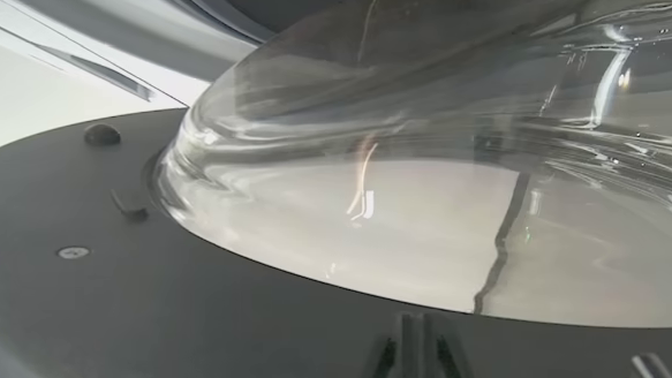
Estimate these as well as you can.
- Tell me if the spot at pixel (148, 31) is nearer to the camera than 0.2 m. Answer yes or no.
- no
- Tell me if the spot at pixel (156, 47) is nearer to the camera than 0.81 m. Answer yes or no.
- yes
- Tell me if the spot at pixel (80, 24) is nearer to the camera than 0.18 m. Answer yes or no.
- no
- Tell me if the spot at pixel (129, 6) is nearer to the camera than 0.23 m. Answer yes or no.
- no
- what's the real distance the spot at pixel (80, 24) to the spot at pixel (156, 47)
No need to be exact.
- 5 cm
